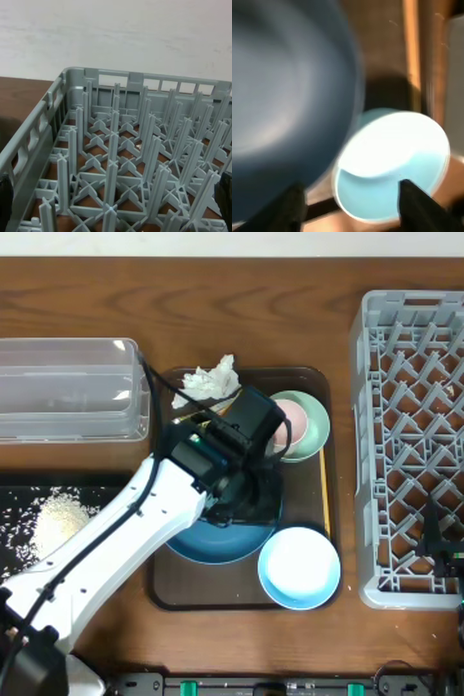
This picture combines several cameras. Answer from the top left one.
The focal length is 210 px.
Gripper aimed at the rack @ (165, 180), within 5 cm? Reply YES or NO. NO
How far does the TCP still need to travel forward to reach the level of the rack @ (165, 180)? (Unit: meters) 0.108 m
